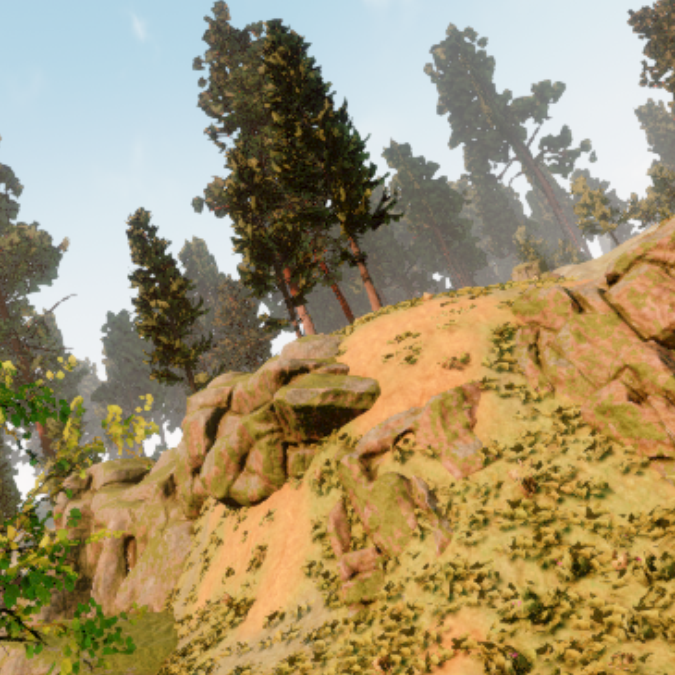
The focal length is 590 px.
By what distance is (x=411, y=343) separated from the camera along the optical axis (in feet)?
65.6

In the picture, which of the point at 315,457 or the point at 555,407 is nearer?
the point at 555,407

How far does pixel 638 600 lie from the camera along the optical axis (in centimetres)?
1177

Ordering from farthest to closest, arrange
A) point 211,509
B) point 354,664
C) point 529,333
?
point 211,509 > point 529,333 > point 354,664

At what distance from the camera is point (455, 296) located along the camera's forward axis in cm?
2210

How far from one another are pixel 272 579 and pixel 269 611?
1.02 meters

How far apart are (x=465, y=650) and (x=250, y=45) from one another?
60633 millimetres

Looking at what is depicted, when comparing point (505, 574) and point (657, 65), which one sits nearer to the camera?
point (505, 574)

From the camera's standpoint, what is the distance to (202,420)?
2513cm

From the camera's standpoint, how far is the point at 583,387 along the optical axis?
16327 millimetres

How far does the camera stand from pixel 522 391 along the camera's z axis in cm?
1709

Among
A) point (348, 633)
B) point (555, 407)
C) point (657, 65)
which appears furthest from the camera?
point (657, 65)

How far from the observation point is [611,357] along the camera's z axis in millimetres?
16499

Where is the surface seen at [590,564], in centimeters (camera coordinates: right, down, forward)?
(471, 428, 1273)

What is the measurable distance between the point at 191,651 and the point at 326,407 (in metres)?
8.10

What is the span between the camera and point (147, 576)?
25522 mm

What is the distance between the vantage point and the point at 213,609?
19.1 meters

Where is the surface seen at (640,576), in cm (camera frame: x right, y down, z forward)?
(523, 414, 1193)

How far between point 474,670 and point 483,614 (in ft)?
4.06

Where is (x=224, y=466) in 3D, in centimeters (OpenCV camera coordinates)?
(-415, 457, 2133)

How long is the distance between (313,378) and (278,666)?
27.4ft

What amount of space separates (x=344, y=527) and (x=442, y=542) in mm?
3012

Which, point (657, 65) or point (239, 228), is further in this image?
point (657, 65)
